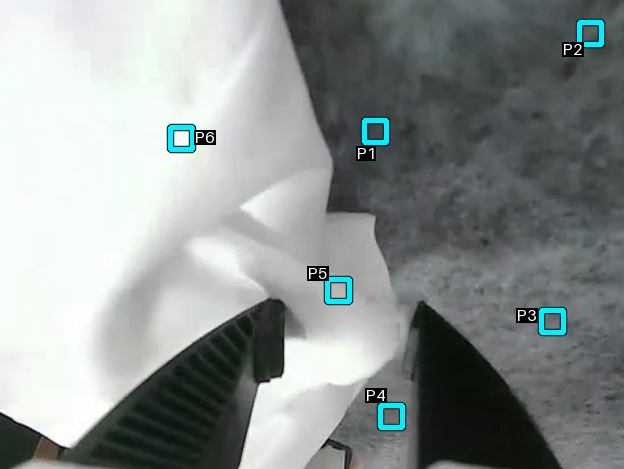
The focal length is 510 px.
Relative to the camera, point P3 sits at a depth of 15.5 cm.
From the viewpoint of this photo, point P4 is 21.7 cm away.
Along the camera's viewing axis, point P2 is 9.0 cm out.
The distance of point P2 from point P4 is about 17.0 cm.
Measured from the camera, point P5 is 13.0 cm away.
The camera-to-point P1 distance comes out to 11.0 cm.
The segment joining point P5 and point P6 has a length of 5.3 cm.
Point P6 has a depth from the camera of 10.6 cm.
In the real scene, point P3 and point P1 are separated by 8.9 cm, point to point.
